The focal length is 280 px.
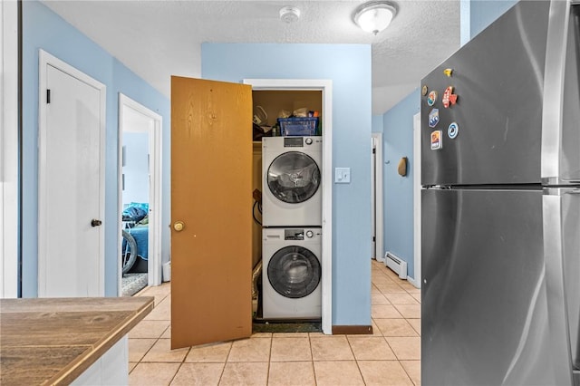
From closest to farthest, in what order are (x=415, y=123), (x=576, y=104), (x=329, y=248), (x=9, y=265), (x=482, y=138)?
(x=576, y=104) → (x=482, y=138) → (x=9, y=265) → (x=329, y=248) → (x=415, y=123)

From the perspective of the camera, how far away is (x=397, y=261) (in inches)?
163

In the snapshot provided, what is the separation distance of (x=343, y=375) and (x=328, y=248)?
0.93 m

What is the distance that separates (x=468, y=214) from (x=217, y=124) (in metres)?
1.88

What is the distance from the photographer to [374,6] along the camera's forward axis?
1926mm

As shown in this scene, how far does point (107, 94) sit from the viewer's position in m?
2.72

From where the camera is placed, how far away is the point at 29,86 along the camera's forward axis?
1915mm

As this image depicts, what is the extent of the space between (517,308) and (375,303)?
264 centimetres

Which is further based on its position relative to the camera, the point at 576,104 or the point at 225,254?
the point at 225,254

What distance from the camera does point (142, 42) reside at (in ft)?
8.18

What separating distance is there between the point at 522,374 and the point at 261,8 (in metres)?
2.30

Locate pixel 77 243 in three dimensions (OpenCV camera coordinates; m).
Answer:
(-1.74, 0.41, 2.32)

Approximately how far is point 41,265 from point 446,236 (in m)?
2.54

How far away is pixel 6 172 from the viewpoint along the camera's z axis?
5.56 ft

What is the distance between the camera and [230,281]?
7.50 ft

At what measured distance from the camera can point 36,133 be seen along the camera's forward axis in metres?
1.97

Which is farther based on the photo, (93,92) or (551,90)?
(93,92)

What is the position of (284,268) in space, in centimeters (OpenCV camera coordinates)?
(-6, 71, 267)

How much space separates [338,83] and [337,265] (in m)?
1.60

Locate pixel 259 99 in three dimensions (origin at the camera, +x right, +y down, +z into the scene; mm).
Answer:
(-354, -1092, 3297)

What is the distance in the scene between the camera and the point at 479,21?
51.9 inches

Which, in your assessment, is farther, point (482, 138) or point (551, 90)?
point (482, 138)

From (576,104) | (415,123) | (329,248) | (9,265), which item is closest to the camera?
(576,104)
